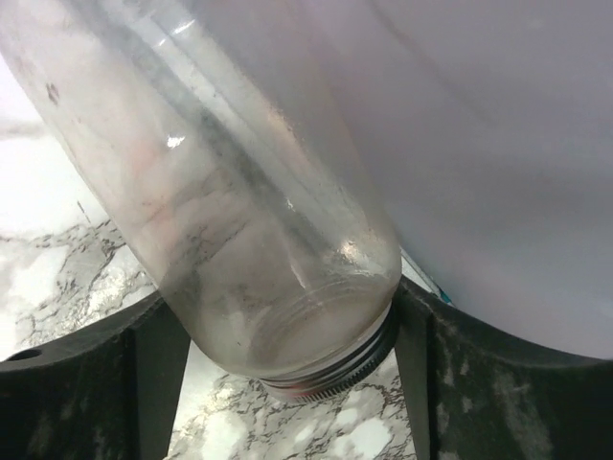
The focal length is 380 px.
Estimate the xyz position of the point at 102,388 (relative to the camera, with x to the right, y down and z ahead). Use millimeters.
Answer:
(-43, 32, 77)

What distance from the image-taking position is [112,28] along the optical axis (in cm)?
12.9

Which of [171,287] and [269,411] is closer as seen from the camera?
[171,287]

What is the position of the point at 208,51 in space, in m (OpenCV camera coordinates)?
(-0.036, -0.065, 0.133)

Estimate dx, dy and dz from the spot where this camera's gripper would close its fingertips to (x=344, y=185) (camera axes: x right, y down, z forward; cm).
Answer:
(2.0, -3.9, 0.5)

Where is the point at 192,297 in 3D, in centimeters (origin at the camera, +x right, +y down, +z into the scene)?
(-4.2, 2.3, 13.4)

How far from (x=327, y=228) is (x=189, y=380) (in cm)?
8.8

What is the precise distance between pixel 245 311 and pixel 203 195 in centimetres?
4.9

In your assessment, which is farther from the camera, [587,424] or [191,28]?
[191,28]

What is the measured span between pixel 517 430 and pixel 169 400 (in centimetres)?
9.3

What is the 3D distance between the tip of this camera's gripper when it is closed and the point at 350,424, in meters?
0.083

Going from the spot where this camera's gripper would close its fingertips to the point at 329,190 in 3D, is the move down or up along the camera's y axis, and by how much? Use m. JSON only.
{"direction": "up", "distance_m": 0.036}

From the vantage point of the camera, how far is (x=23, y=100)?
13.1cm

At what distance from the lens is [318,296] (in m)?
0.121

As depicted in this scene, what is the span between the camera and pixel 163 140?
139mm

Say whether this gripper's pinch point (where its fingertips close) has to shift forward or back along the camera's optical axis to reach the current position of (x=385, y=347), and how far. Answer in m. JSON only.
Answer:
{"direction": "back", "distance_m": 0.026}

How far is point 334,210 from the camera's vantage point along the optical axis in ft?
0.489

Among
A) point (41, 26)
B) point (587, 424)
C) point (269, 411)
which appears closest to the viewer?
point (587, 424)

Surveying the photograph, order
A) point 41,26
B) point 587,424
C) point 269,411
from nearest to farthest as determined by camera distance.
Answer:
point 587,424
point 41,26
point 269,411

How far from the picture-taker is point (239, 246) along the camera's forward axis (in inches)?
5.68

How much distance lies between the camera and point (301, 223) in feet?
0.471

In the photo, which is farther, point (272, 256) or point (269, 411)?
point (269, 411)

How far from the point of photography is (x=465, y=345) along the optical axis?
76 mm

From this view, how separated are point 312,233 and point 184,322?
55 millimetres

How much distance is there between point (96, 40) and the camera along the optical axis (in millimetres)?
129

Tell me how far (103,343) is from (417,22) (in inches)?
6.26

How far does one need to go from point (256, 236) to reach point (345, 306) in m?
0.047
